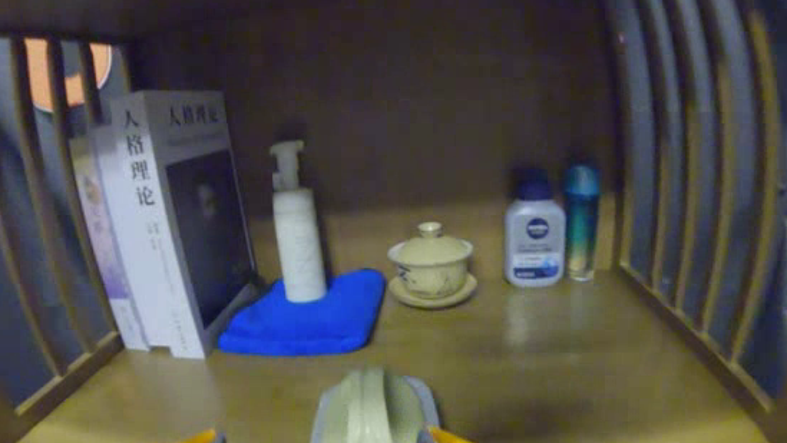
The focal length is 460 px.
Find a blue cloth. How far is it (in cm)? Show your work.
Pixel: (277, 330)
Edges: (226, 328), (378, 308)
Size in pixels = √((378 − 226)² + (328 − 308)²) = 153 px
Actual size ≈ 13.9 cm
Depth = focal length × actual size / size in pixels = 460 × 13.9 / 153 = 41.8 cm
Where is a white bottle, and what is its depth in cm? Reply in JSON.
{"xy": [531, 218], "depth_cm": 43.0}
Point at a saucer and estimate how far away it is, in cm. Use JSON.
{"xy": [397, 290], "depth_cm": 45.8}
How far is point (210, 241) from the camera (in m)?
0.426
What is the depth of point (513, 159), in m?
0.443
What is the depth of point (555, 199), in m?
0.445
